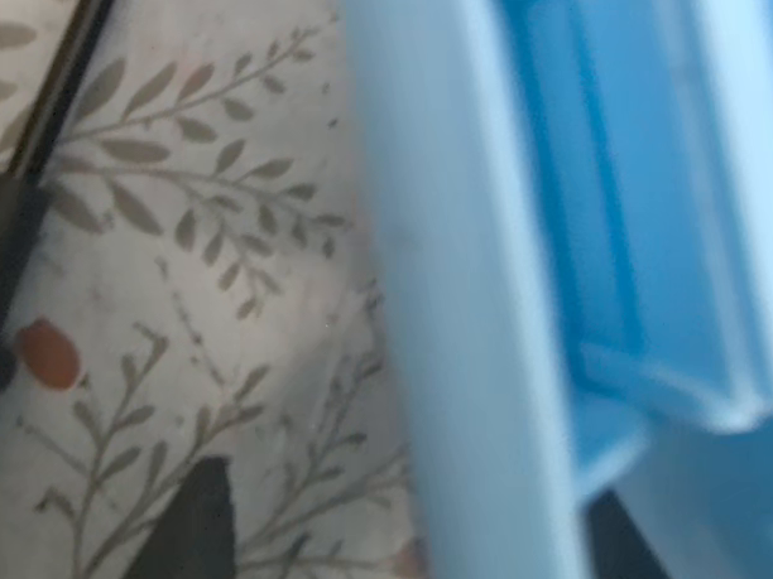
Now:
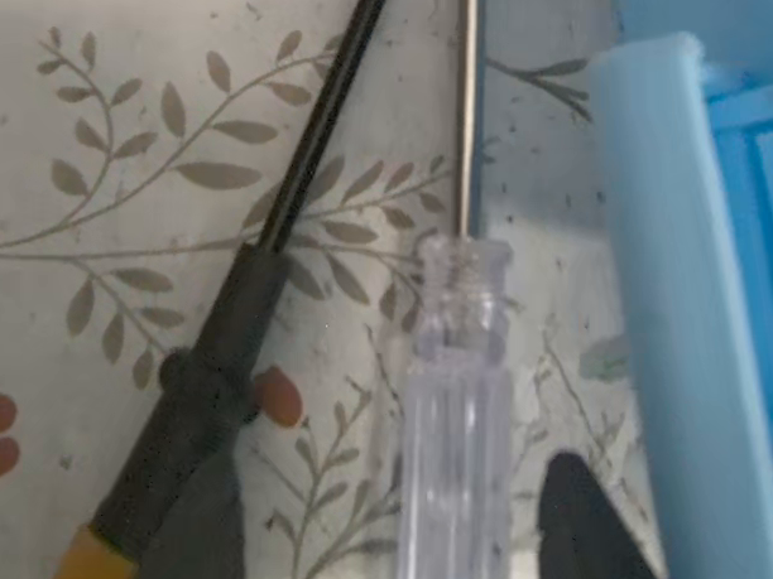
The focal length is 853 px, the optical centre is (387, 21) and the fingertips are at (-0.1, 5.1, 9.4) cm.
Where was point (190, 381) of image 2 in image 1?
out of view
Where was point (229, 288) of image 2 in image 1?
out of view
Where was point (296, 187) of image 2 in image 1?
[57, 97]
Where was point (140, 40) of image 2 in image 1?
out of view
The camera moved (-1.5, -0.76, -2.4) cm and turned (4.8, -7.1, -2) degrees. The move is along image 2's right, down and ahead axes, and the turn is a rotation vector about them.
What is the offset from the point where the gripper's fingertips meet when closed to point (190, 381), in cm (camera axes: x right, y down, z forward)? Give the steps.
In image 1: out of view, so can't triangulate
Depth: about 12.4 cm
Right of the camera: about -2.9 cm
Down from the camera: about 4.9 cm
From the fingertips = (right, down, depth) - fingertips = (-2.9, 4.9, 12.4) - (-0.1, 5.1, 9.4) = (-2.8, -0.2, 3.0) cm
Between the fingers? no
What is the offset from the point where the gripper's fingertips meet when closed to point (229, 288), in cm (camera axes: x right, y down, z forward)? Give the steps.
In image 1: out of view, so can't triangulate
Depth: about 13.1 cm
Right of the camera: about -2.4 cm
Down from the camera: about 3.8 cm
From the fingertips = (right, down, depth) - fingertips = (-2.4, 3.8, 13.1) - (-0.1, 5.1, 9.4) = (-2.3, -1.3, 3.7) cm
Between the fingers? no
